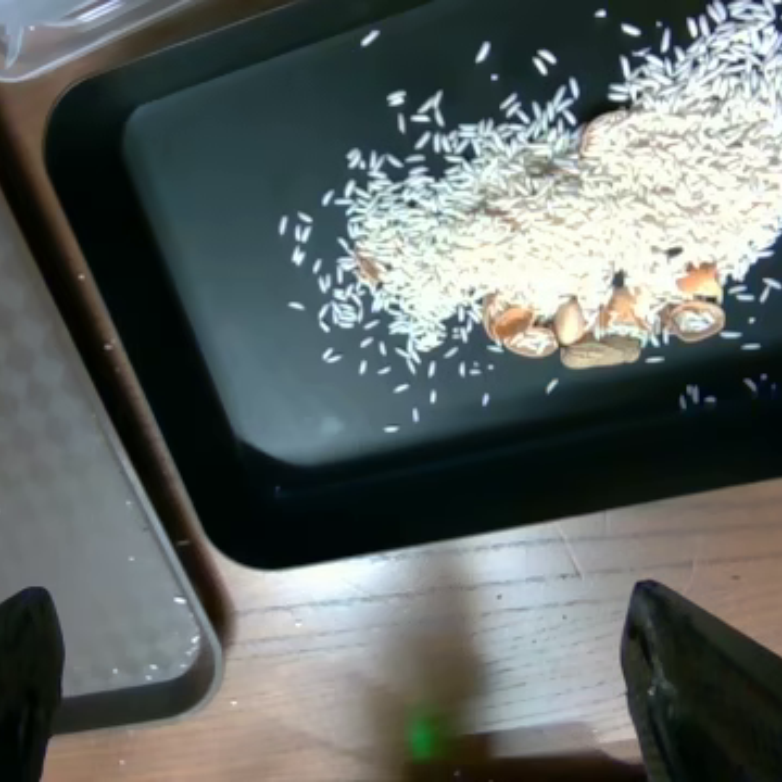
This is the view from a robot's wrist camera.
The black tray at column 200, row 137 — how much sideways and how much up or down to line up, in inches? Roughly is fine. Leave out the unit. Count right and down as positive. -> [-2, -2]
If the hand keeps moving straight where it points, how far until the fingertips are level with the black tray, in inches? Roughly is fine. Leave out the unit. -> 8
